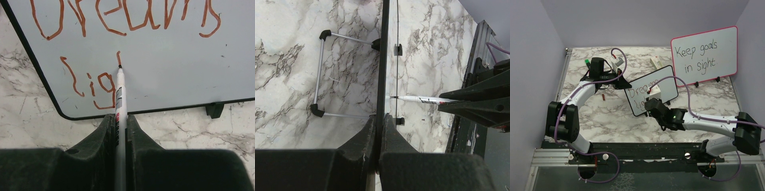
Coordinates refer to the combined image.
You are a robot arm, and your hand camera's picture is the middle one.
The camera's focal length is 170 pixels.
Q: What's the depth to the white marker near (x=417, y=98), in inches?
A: 10 in
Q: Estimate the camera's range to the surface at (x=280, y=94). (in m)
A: 0.26 m
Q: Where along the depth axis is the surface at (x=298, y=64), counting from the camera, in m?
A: 0.28 m
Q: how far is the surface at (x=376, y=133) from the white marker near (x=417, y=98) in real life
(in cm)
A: 16 cm
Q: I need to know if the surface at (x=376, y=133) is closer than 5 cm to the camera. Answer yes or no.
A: no
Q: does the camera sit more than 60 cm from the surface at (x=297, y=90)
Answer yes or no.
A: no
